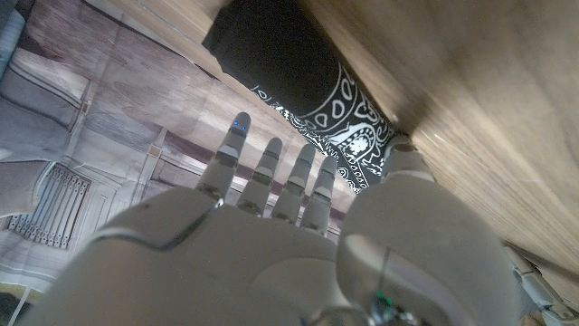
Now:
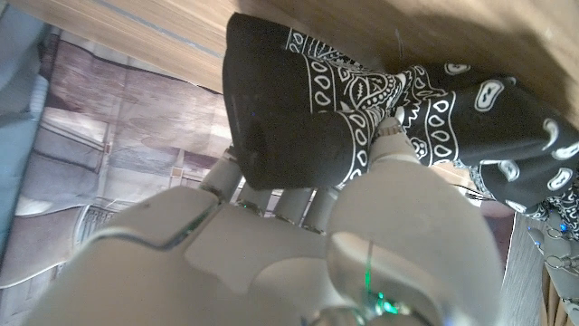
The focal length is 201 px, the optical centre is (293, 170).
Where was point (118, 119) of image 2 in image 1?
[101, 78]
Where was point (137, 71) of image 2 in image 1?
[131, 31]
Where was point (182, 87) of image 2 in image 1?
[177, 61]
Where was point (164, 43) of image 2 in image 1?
[150, 17]
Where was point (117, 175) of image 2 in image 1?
[90, 138]
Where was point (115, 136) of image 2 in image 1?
[95, 96]
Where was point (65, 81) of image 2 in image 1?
[44, 23]
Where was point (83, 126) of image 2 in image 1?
[61, 77]
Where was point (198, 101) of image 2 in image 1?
[192, 81]
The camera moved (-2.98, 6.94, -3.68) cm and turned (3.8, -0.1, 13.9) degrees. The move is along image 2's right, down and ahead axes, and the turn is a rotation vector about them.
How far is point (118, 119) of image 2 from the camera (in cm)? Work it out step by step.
Same point in image 1: (101, 78)
Lens distortion: small, but non-square pixels can throw off triangulation
Estimated depth ≈ 52.3 cm
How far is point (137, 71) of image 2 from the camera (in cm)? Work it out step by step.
Same point in image 1: (131, 31)
Lens distortion: small, but non-square pixels can throw off triangulation
Estimated depth ≈ 52.2 cm
